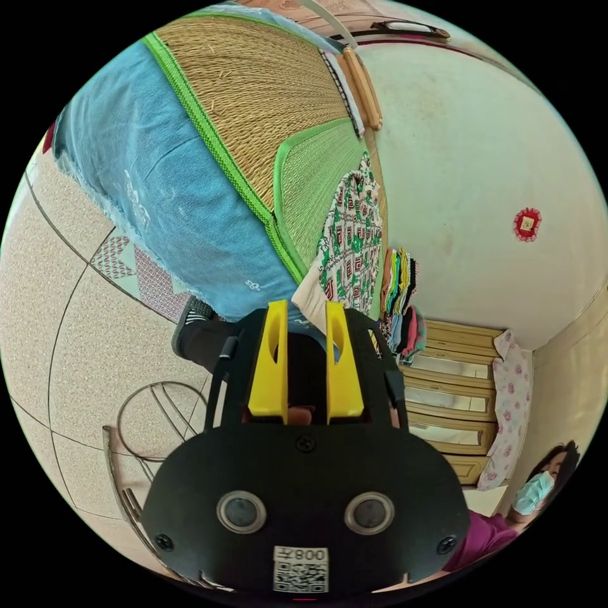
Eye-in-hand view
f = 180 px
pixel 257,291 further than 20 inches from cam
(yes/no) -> no
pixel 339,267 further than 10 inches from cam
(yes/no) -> yes
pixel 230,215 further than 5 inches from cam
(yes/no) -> yes
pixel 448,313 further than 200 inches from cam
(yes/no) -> no
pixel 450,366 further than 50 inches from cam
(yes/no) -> yes
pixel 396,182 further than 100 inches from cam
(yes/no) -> no
